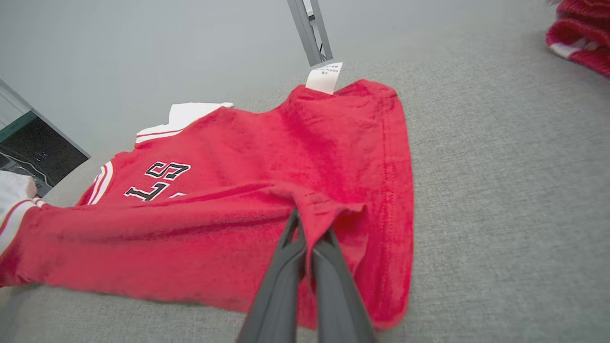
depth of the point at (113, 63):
69.3 cm
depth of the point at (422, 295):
11.2 cm
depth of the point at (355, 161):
16.5 cm
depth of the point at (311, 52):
64.3 cm
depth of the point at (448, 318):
10.3 cm
